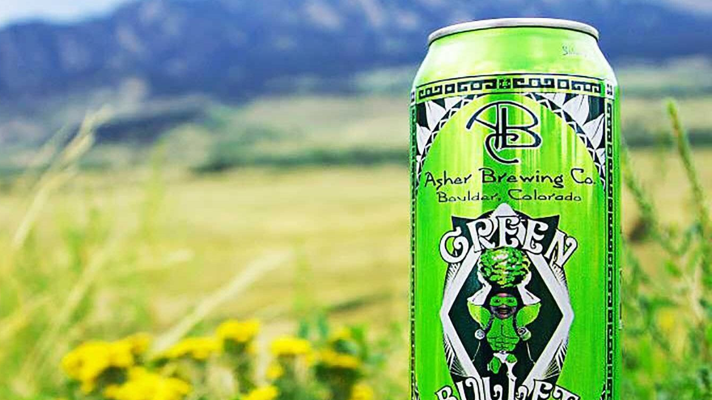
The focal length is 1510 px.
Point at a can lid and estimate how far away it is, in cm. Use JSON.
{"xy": [513, 25], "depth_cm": 48.4}
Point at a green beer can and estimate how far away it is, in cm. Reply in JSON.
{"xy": [515, 258], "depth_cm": 47.8}
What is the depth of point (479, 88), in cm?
48.0
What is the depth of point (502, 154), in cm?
47.6
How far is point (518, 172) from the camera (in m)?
0.476
